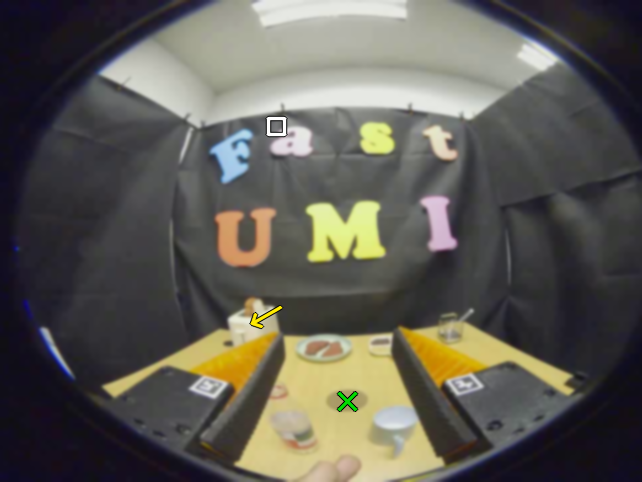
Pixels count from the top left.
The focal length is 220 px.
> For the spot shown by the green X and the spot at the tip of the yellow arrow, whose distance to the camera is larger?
spot at the tip of the yellow arrow
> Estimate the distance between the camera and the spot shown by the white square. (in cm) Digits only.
106.7
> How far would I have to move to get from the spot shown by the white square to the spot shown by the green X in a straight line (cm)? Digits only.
142.3
